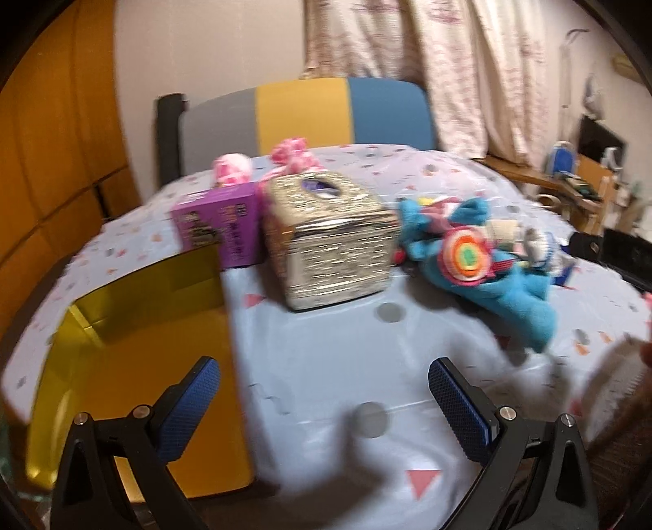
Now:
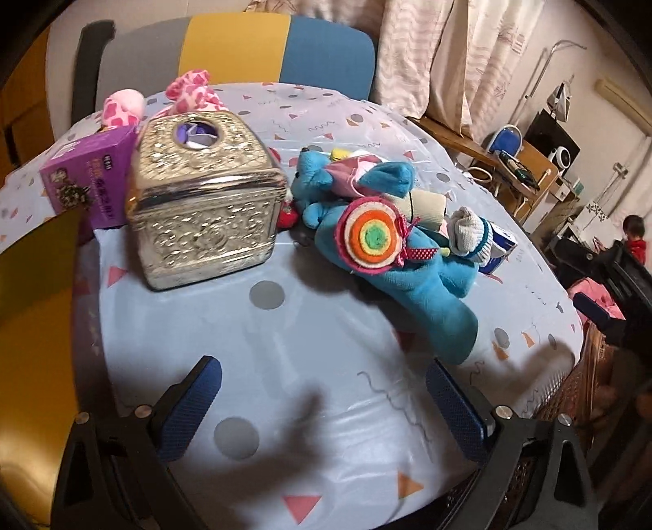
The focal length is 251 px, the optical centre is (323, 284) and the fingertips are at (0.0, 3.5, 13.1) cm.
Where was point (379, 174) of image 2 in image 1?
[462, 210]
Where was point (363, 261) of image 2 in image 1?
[462, 276]
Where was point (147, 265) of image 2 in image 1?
[294, 286]
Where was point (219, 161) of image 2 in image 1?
[350, 206]
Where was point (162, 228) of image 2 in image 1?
[311, 254]
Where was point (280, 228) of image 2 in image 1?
[394, 263]
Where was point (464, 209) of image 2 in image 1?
[531, 227]
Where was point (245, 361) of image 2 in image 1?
[381, 360]
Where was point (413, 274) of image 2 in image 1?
[501, 284]
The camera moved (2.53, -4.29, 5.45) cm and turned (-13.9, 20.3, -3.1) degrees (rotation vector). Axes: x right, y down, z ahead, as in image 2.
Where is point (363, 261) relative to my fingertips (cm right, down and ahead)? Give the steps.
In image 1: (462, 276)
Lens distortion: large, but it has little effect on this depth
Without the rotation = (462, 276) rotated by (13.9, -20.3, 3.1) degrees = (365, 222)
Disparity in y = 222 - 261 = -39 px
Pixels from centre = 222 - 284 = -62 px
Depth = (focal length * move down - pixels from centre * move ahead) / disparity = (251 * (-4.29) - (-62) * 5.45) / (-39) = (-1076.79 - (-337.9)) / (-39) = -738.89 / (-39) = 18.9 cm
Right of the camera = (x - centre x) * depth / focal length = (363 - 323) * 18.9 / 251 = 3.0 cm
Down from the camera = (y - centre y) * depth / focal length = (261 - 284) * 18.9 / 251 = -1.7 cm
From the fingertips = (right, down, depth) - fingertips = (3.0, -1.7, 18.9) - (0.0, 3.5, 13.1) = (3.0, -5.2, 5.8) cm
Between the fingers? no
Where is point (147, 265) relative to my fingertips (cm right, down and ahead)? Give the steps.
In image 1: (294, 286)
Lens distortion: too large to triangulate
Estimated depth: about 15.5 cm
Right of the camera: about -13.3 cm
Down from the camera: about -1.4 cm
From the fingertips = (right, down, depth) - fingertips = (-13.3, -1.4, 15.5) - (0.0, 3.5, 13.1) = (-13.3, -4.9, 2.4) cm
Between the fingers? no
